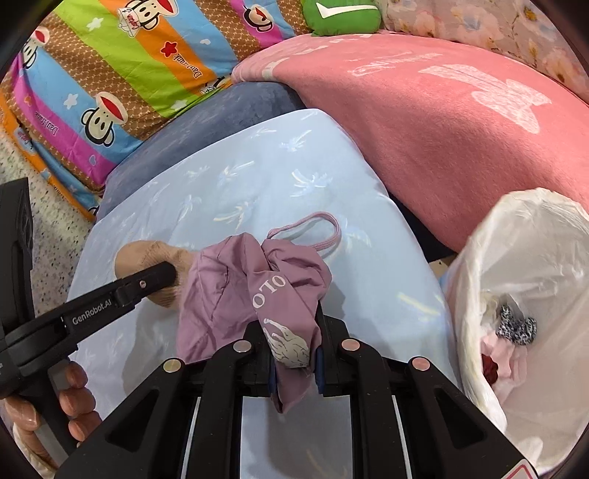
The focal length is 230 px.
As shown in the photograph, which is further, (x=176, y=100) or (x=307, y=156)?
(x=176, y=100)

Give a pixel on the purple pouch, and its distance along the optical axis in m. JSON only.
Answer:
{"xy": [254, 295], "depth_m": 0.090}

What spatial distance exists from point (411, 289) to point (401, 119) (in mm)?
264

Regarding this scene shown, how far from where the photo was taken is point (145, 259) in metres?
0.15

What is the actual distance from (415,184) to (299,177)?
0.711 ft

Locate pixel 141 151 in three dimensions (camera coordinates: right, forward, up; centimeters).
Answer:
(-57.1, 64.7, 35.7)

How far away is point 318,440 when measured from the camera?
0.11 meters

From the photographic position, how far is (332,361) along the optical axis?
0.251 ft

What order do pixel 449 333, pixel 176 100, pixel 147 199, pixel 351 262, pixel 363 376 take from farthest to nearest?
pixel 176 100 > pixel 147 199 > pixel 351 262 > pixel 449 333 > pixel 363 376

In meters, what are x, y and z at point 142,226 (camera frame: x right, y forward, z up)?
(-0.247, 0.307, 0.034)

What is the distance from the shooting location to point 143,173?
48.8cm

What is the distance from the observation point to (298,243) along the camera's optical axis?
0.634ft

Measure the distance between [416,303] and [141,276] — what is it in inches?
7.36

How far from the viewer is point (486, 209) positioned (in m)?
0.21

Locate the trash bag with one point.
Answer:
[515,235]

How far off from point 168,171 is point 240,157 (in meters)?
0.20

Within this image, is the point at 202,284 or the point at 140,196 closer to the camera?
the point at 202,284

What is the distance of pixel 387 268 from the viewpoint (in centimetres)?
15.6

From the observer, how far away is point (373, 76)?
274mm
